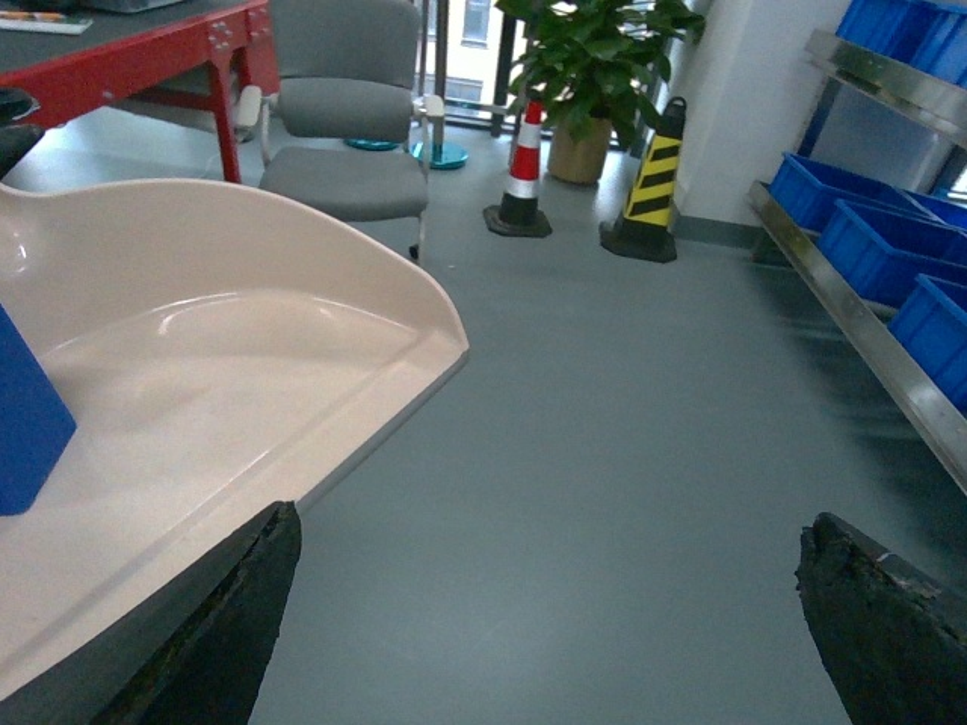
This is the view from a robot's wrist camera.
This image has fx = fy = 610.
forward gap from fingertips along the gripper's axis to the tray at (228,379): 15.3 cm
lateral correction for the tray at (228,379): left
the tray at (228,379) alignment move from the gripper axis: 12.9 cm left and 6.5 cm down
